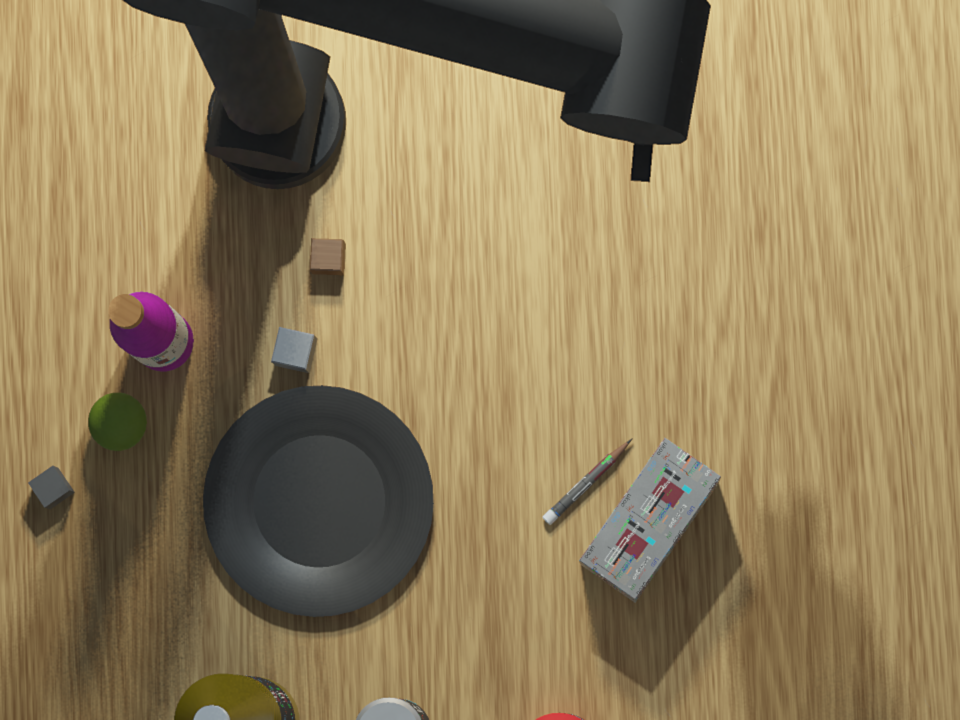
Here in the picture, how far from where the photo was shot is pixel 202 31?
2.473 meters

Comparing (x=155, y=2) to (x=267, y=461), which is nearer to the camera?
(x=155, y=2)

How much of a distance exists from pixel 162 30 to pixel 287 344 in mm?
346

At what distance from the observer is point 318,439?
3.018 meters

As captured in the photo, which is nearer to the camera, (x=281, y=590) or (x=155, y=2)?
(x=155, y=2)

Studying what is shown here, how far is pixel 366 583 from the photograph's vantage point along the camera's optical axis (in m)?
2.992

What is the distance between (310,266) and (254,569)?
29.8 cm

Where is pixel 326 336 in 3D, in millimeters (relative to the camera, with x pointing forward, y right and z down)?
(3033, -150, -23)

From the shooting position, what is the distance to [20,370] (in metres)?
3.045

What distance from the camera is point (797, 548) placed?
2.987m

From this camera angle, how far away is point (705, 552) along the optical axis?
2991mm

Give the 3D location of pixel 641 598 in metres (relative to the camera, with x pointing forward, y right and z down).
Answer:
(2.989, 0.156, 0.230)

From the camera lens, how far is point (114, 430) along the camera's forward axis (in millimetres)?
2978

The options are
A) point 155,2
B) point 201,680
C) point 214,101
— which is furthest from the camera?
point 214,101

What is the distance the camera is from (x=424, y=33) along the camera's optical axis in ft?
7.772

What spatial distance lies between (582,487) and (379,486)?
0.197 metres

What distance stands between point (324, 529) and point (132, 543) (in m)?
0.188

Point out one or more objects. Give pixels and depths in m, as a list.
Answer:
- bottle [150,330]: 2.869 m
- box [650,520]: 2.917 m
